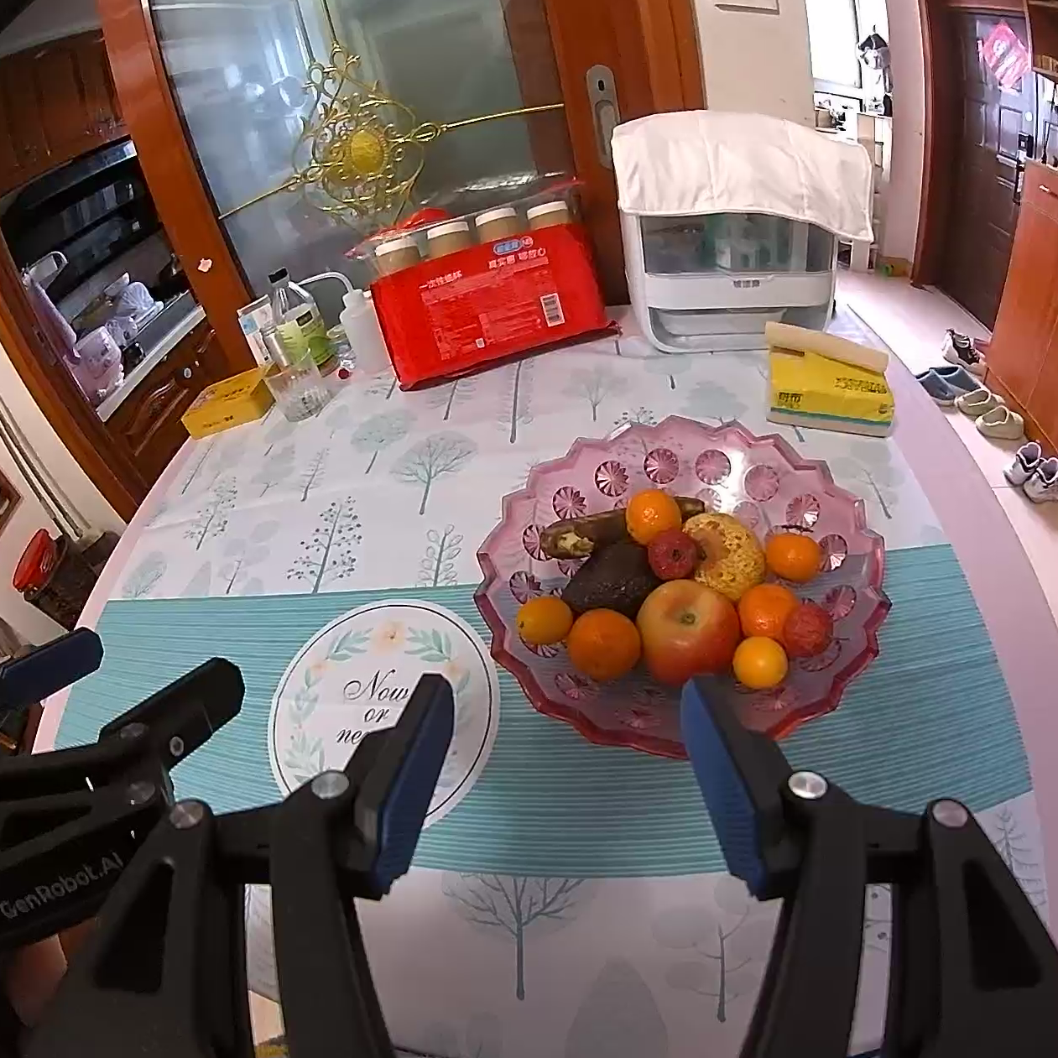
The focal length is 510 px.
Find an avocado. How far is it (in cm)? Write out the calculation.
Location: (607, 582)
Opposite edges: (584, 561), (639, 605)
Apparent size = sqrt((639 - 584)^2 + (605 - 561)^2) = 70 px
True size ≈ 4.8 cm
Depth = focal length * true size / apparent size = 510 * 4.8 / 70 = 35.0 cm
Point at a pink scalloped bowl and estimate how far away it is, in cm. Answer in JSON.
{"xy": [649, 469], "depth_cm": 41.4}
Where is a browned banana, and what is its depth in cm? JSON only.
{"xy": [582, 536], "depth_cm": 34.3}
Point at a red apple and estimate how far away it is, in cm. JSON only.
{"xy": [687, 620], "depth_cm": 30.5}
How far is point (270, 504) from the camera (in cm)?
54.1
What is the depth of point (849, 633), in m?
0.28
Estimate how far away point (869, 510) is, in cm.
40.3
